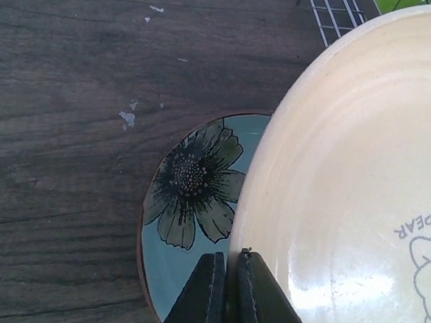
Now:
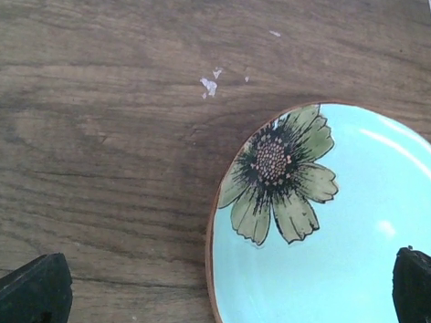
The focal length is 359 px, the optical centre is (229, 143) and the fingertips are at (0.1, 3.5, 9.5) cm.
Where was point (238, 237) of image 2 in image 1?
[167, 247]
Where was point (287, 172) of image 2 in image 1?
[204, 182]
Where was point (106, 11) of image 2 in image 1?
[19, 65]
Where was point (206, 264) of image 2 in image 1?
[140, 273]
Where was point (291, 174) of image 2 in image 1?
[209, 183]
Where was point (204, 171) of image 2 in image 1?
[133, 195]
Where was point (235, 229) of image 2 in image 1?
[163, 240]
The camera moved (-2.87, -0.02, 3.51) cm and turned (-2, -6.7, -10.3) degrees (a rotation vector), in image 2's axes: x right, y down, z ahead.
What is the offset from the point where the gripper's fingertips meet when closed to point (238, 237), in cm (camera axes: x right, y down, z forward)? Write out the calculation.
Match in image 1: (167, 247)
Lens distortion: small
With the camera's turn undone = (167, 247) rotated by (2, 6.7, 10.3) degrees = (194, 223)
Parallax in x = 194 - 238 = -44 px
Pixels from centre = 194 - 229 = -35 px
Depth = (focal length × move right - pixels from centre × move ahead) / parallax = (359 × (-2.87) - (-35) × 3.51) / (-44) = (-1030.33 - (-122.85)) / (-44) = -907.48 / (-44) = 20.6 cm
Right of the camera = (x - centre x) × depth / focal length = (238 - 229) × 20.6 / 359 = 0.5 cm
Down from the camera = (y - centre y) × depth / focal length = (237 - 143) × 20.6 / 359 = 5.4 cm
Offset = (right, down, depth) - fingertips = (0.5, 5.4, 20.6) - (0.1, 3.5, 9.5) = (0.4, 1.9, 11.1) cm
Between the fingers? no
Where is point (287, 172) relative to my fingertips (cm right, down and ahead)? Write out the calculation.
Match in image 1: (204, 182)
Lens distortion: small
With the camera's turn undone = (204, 182) rotated by (2, 6.7, 10.3) degrees = (240, 168)
Parallax in x = 240 - 287 = -47 px
Pixels from centre = 240 - 229 = 11 px
Depth = (focal length × move right - pixels from centre × move ahead) / parallax = (359 × (-2.87) - 11 × 3.51) / (-47) = (-1030.33 - 38.61) / (-47) = -1068.94 / (-47) = 22.7 cm
Right of the camera = (x - centre x) × depth / focal length = (287 - 229) × 22.7 / 359 = 3.7 cm
Down from the camera = (y - centre y) × depth / focal length = (172 - 143) × 22.7 / 359 = 1.8 cm
Offset = (right, down, depth) - fingertips = (3.7, 1.8, 22.7) - (0.1, 3.5, 9.5) = (3.6, -1.7, 13.2) cm
Between the fingers? no
